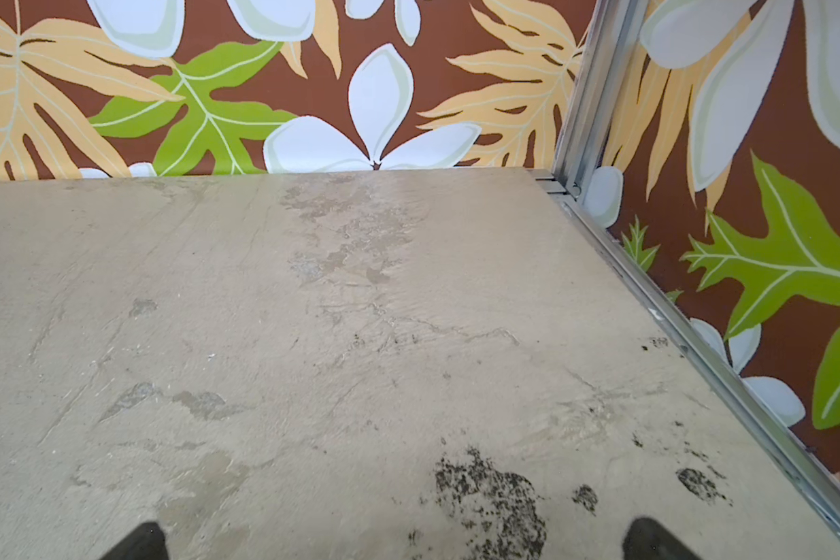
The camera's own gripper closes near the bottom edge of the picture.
up/down move to align with the green leaf at (214, 125) (tool frame) ... up by 20 mm
viewer distance to the green leaf at (214, 125) ... 451 mm
the green leaf at (214, 125) horizontal side vs hand ... left
